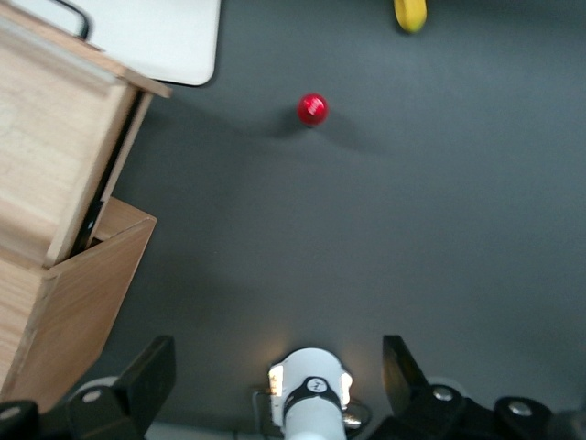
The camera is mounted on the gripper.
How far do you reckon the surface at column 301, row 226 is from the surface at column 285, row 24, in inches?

15.3 inches

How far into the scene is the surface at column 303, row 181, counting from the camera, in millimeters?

718 millimeters

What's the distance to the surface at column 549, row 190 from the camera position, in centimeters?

73.2 centimeters

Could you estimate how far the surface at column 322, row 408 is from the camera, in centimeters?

66.4 centimeters

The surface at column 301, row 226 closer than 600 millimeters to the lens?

nope

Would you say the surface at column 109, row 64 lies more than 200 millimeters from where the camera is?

yep

